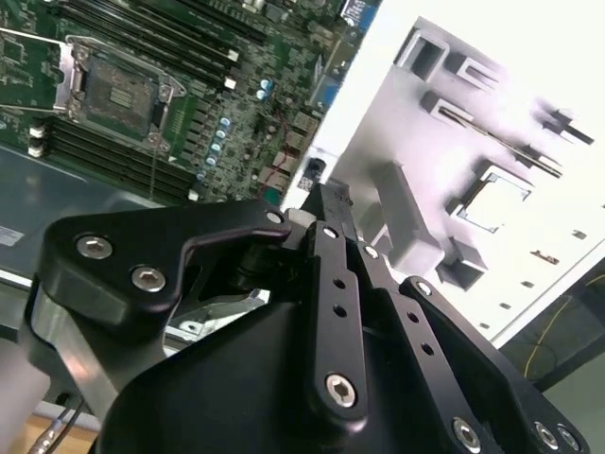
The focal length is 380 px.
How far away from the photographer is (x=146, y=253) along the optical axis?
0.08 metres

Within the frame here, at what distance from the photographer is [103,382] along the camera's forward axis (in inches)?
2.51

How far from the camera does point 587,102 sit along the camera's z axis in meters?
0.33

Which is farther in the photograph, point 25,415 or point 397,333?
point 25,415

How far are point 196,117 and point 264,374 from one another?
0.985 feet

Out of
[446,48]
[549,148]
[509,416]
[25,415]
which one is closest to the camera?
[509,416]

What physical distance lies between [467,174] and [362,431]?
351mm

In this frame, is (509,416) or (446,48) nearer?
(509,416)

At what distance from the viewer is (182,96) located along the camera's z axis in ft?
1.07

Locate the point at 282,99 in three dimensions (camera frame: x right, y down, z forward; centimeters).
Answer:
(-1.6, -10.8, 32.6)

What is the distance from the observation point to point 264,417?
2.45 inches

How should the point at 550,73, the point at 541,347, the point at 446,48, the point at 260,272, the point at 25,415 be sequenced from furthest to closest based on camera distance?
the point at 541,347 > the point at 25,415 > the point at 550,73 > the point at 446,48 > the point at 260,272

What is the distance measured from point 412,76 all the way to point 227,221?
0.28m

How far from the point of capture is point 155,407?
5.5 cm

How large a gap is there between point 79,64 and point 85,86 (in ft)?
0.06

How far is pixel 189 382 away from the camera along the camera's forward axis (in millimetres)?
62

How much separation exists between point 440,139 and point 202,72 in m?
0.22

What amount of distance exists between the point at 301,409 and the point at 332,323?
0.02 meters

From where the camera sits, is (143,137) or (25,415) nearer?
(143,137)

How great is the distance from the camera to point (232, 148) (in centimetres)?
35.3

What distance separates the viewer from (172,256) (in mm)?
81

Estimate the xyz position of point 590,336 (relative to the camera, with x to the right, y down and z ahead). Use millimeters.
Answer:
(1251, 484, 1600)

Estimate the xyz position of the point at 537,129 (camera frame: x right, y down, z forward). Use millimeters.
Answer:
(219, -88, 343)
